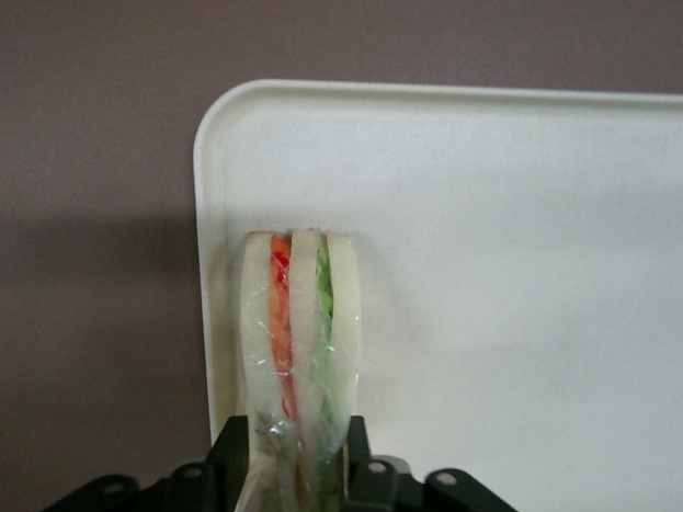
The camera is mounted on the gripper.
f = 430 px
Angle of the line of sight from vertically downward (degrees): 10
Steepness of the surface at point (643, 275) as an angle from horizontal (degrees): 1
